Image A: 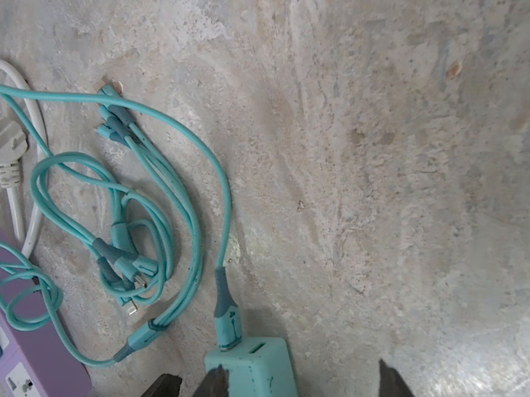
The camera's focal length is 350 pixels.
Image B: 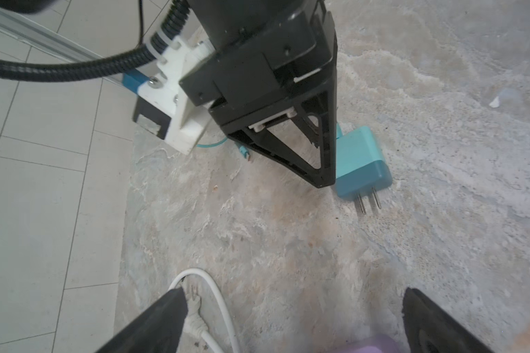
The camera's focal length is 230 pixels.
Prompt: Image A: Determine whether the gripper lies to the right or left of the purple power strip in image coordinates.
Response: right

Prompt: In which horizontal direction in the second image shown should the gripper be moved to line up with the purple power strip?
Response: right

